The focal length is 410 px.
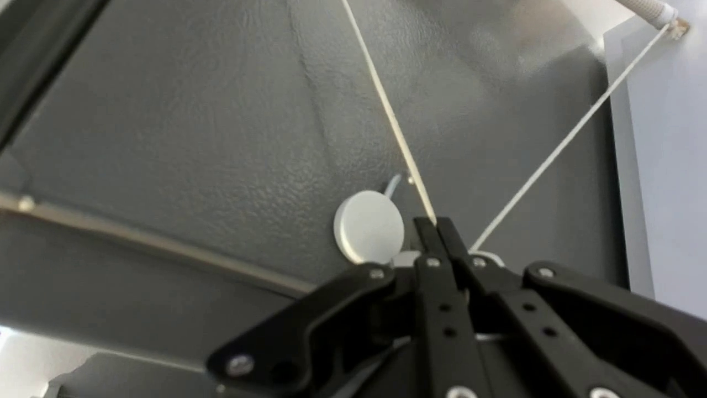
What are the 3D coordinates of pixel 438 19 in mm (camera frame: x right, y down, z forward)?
(52, -116, 260)

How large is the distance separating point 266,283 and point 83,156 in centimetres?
7.5

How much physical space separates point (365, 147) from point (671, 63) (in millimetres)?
267

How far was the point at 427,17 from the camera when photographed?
255 millimetres

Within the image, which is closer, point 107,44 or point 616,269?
point 107,44

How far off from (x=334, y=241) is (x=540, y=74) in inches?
9.59

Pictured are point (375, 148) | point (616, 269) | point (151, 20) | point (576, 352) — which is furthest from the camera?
point (616, 269)

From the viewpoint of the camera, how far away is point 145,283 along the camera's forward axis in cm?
13.9

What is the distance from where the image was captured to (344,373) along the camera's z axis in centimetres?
11.1

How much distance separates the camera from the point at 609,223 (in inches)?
12.39

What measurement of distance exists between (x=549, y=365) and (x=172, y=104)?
0.474 ft

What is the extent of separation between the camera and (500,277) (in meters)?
0.118

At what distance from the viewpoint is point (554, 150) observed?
0.299 metres

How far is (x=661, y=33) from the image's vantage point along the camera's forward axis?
0.304m

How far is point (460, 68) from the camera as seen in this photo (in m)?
0.260

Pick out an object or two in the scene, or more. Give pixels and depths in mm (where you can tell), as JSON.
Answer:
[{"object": "fridge", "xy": [221, 139], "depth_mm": 157}, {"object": "net cord", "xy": [386, 108]}]

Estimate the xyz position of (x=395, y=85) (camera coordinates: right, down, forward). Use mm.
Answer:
(21, -62, 219)

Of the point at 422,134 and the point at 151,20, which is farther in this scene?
the point at 422,134
